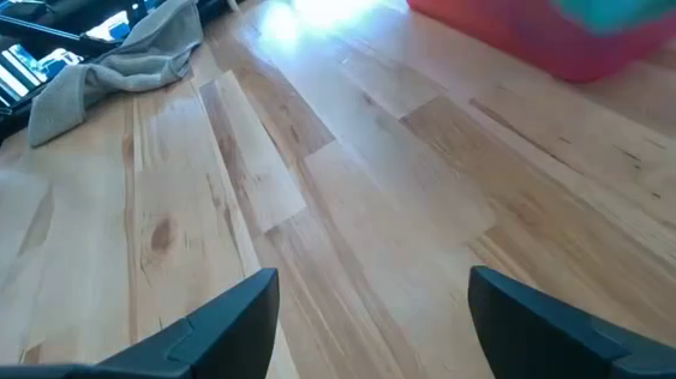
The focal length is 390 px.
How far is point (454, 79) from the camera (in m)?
0.29
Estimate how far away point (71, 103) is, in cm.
50.9
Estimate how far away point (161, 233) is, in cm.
30.2
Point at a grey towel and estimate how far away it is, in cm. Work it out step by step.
Location: (145, 64)
Opposite edges: (27, 136), (199, 22)
Span in the image = sqrt((199 - 27)^2 + (136 - 22)^2) = 206 px
Physical span ≈ 28.3 cm
Distance from the camera = focal length * physical span / span in the image = 390 * 28.3 / 206 = 53.6 cm
